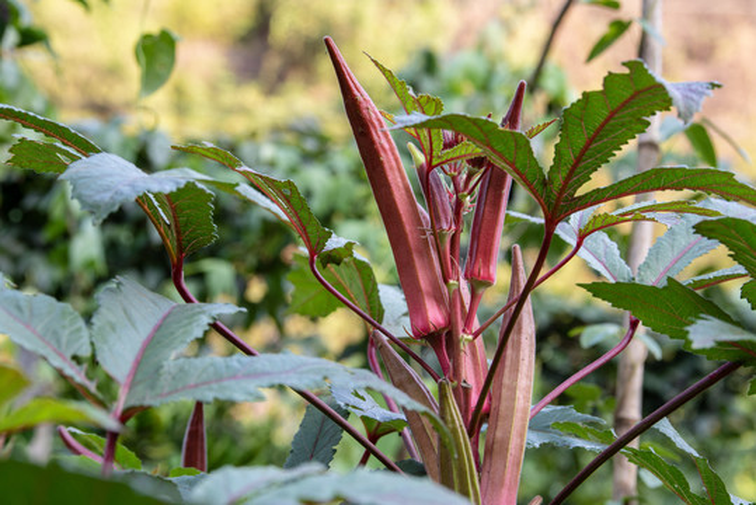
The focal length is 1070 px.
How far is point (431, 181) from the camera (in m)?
0.54
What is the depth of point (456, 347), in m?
0.53
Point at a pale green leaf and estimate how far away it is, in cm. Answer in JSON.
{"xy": [145, 331], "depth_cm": 47.4}
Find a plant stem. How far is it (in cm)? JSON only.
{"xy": [302, 393], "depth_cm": 51.8}
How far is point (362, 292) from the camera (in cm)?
61.5
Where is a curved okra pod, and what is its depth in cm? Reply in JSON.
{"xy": [396, 205], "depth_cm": 53.7}
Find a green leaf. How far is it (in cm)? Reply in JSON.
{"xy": [255, 378], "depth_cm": 43.9}
